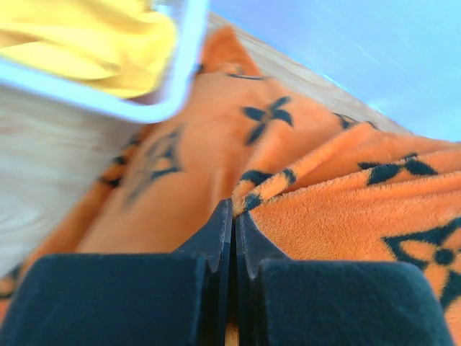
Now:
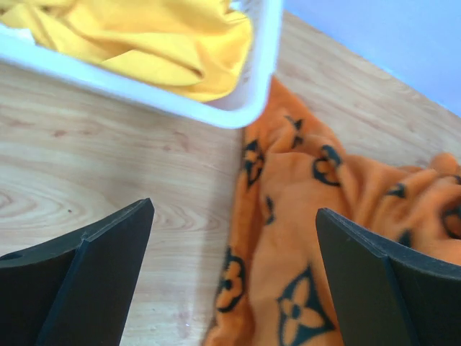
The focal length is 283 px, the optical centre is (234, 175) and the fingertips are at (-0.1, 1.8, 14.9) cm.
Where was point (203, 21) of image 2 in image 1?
[116, 19]
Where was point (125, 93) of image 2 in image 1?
[29, 83]
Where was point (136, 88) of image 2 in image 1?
[42, 78]
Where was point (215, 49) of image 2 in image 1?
[132, 46]
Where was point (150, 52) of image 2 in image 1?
[58, 45]
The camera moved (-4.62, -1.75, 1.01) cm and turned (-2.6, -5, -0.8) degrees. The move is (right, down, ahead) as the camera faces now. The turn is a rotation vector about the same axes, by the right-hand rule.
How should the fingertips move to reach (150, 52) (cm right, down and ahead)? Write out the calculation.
Same point in image 1: (58, 45)
Lens distortion: small
Without the rotation = (58, 45) rotated by (2.6, 5, 0.8) degrees = (89, 34)
Disparity in x = 89 - 150 = -61 px
Pixels from centre = 89 - 234 = -145 px
Depth = (focal length * move right - pixels from centre * move ahead) / disparity = (283 * (-4.62) - (-145) * 1.01) / (-61) = (-1307.46 - (-146.45)) / (-61) = -1161.01 / (-61) = 19.0 cm
Right of the camera ≈ -5.8 cm
Down from the camera ≈ -8.4 cm
From the fingertips = (right, down, depth) - fingertips = (-5.8, -8.4, 19.0) - (-0.1, 1.8, 14.9) = (-5.7, -10.2, 4.1) cm
Between the fingers? no
